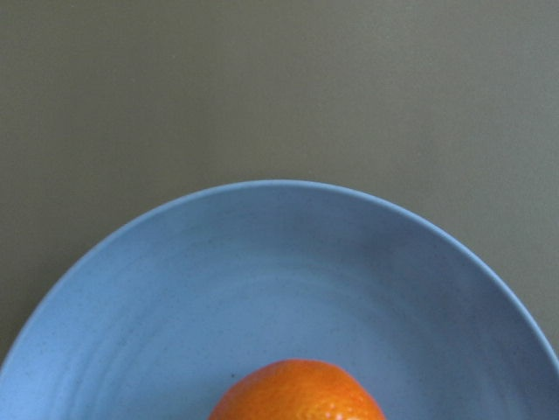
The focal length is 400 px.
distance camera point (x=29, y=229)
I need it in mm. Answer in JSON. -> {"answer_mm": 201}
please estimate depth for point (x=530, y=295)
I need it in mm. Answer in JSON. -> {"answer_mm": 182}
From the camera, how far is point (x=268, y=59)? I need it in mm. Answer in JSON. -> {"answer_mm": 214}
Looking at this photo, what's the depth of point (x=392, y=121)? I need it in mm. Answer in JSON. -> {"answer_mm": 203}
Say whether point (x=173, y=276) is located less than 130 mm from the camera that shot this. Answer in JSON. -> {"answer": false}
What's the camera's distance to point (x=395, y=161)? I need it in mm. Answer in JSON. -> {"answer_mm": 199}
Check whether the distance from the camera to point (x=295, y=62) is below 300 mm. Answer in JSON. -> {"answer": true}
For the log: distance between point (x=395, y=161) and point (x=29, y=229)? I need it in mm. Answer in JSON. -> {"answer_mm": 185}
